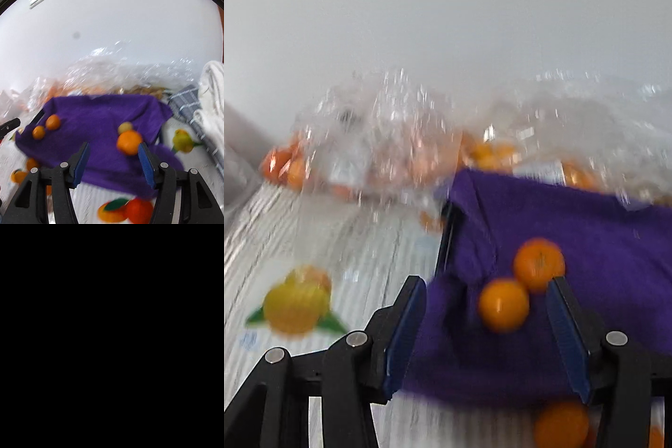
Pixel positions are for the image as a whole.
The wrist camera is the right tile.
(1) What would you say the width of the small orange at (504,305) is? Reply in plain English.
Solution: 3.4 centimeters, roughly.
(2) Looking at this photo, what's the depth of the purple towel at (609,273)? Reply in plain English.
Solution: 24.8 centimeters or so.
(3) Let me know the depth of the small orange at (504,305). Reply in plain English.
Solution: That's 17.8 centimeters.
